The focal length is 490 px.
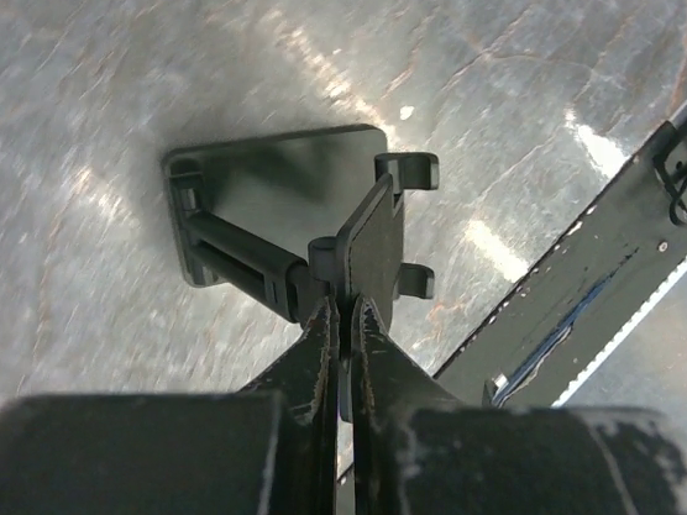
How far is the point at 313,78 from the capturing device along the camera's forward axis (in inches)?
9.46

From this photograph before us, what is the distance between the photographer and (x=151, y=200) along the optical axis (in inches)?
9.35

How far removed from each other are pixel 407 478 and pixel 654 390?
0.507 metres

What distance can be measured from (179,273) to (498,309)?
0.705 ft

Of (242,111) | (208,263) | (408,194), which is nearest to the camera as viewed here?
(208,263)

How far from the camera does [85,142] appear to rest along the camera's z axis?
0.219 meters

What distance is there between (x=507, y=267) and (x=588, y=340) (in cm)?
11.5

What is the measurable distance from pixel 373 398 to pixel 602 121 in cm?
30.7

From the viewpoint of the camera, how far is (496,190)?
30.2 centimetres

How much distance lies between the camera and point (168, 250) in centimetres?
24.9

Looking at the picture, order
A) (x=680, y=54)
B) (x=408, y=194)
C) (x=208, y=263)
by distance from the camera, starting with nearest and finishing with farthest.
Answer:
1. (x=208, y=263)
2. (x=408, y=194)
3. (x=680, y=54)

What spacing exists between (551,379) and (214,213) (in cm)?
29.6

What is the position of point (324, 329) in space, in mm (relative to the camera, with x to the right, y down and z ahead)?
(-4, 16, 113)

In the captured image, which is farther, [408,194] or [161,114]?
[408,194]

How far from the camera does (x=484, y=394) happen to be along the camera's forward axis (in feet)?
1.199

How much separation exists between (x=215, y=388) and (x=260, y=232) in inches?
3.99

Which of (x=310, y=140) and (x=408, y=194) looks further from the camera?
(x=408, y=194)

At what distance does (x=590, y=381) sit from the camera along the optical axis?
0.402 m

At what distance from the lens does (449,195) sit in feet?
0.959

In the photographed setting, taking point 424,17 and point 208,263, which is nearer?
point 208,263

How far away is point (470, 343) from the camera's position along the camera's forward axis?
343 mm

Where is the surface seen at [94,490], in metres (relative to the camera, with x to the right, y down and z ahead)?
(-0.016, 0.015, 0.031)

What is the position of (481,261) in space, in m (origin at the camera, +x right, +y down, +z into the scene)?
(0.091, 0.002, 0.320)
